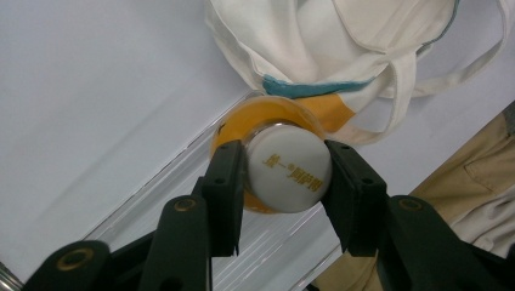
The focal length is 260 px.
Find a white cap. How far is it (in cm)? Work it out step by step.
Location: (288, 171)
Opposite edges: (289, 125), (289, 212)
Size in the image = 212 − 125 = 87 px
True size ≈ 3.1 cm
Depth = focal length × true size / size in the image = 260 × 3.1 / 87 = 9.3 cm
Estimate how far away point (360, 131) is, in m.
0.263
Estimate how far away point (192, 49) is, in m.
0.285
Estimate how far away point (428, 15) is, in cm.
22.9
